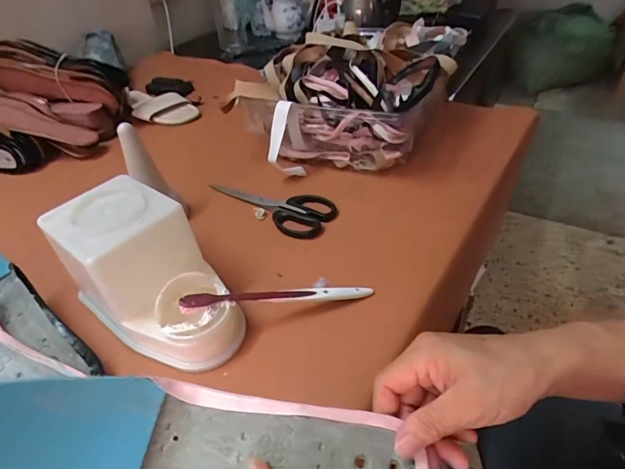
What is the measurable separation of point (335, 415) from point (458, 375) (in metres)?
0.081

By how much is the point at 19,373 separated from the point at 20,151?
0.464m

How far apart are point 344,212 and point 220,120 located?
0.338 metres

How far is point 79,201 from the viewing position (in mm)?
377

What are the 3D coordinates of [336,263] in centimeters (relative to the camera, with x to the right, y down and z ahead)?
(3.8, 4.5, 63.1)

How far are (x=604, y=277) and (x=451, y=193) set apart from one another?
1117 millimetres

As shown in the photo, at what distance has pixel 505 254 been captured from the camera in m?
1.424

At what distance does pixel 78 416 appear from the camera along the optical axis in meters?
0.222

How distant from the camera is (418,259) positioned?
60.4cm

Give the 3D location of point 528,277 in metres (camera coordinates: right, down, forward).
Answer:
(0.728, 0.144, 1.363)

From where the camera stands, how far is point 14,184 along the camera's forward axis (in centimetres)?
64.5

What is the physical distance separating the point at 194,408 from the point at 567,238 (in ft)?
4.973

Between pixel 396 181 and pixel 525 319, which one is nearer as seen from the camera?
pixel 396 181

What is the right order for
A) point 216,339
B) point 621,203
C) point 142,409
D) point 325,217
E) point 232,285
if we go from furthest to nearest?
point 621,203 > point 232,285 > point 325,217 > point 216,339 > point 142,409

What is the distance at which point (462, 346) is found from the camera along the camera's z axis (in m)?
0.262

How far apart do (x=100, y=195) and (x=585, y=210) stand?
1.608 metres

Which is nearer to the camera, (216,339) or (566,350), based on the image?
(566,350)

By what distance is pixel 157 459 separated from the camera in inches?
9.57

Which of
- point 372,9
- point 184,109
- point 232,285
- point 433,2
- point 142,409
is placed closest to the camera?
point 142,409

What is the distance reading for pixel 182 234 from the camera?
398mm

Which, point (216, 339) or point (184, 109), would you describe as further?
point (184, 109)

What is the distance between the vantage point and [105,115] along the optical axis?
2.370 feet

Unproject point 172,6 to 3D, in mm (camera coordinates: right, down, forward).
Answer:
(-378, -615, 1083)
